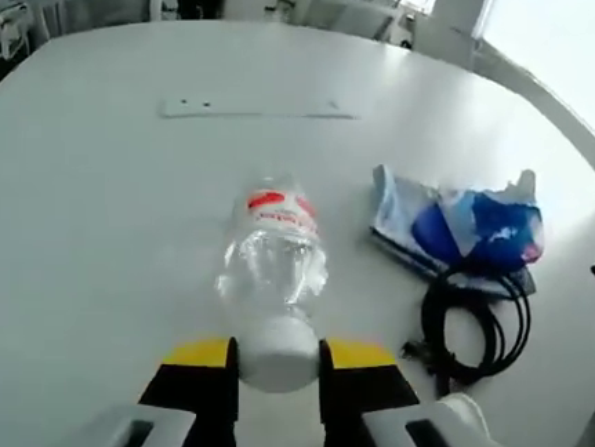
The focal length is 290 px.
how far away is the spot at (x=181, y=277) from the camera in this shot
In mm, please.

227 mm, roughly.

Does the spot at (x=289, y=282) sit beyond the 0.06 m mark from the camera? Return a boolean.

true

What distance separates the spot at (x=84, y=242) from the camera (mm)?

The spot at (x=84, y=242) sits about 227 mm away.

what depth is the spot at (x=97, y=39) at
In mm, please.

Close to 548 mm.

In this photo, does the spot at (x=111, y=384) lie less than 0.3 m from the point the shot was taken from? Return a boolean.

true

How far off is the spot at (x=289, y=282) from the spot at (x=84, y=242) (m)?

My estimate is 0.221 m.

